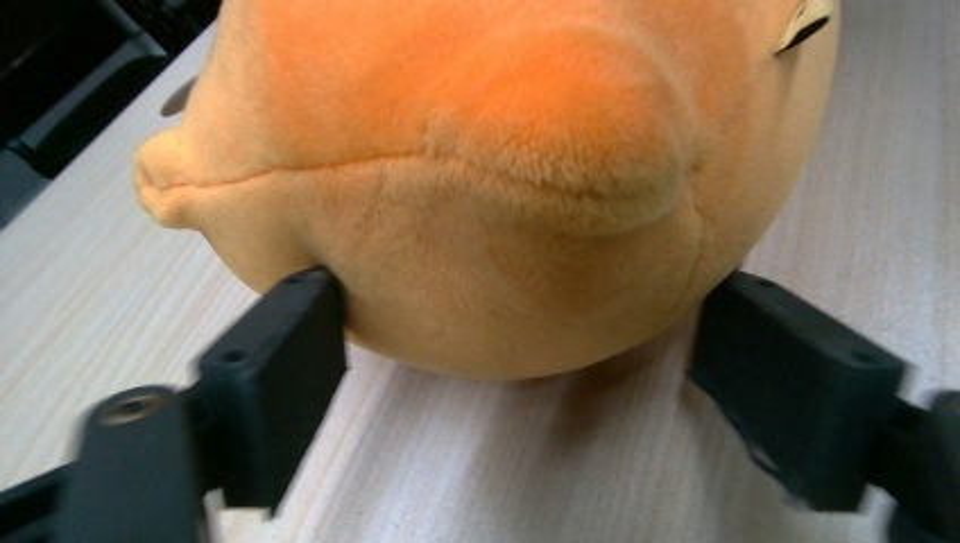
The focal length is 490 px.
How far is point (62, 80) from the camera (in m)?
1.186
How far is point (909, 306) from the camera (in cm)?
10.1
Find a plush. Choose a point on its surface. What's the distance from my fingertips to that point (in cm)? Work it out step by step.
Where the fingertips would meet: pixel (522, 304), depth ≈ 11.4 cm
Plush: pixel (524, 157), depth ≈ 6.1 cm
Ahead = object depth − fingertip depth = 6.1 − 11.4 = -5.3 cm
Right of the fingertips ≈ -0.4 cm
Down from the fingertips ≈ -2.2 cm
Straight-line distance = √(ahead² + right² + down²) = √((-5.3)² + (-0.4)² + (-2.2)²) = 5.8 cm
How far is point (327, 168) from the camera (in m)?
0.075
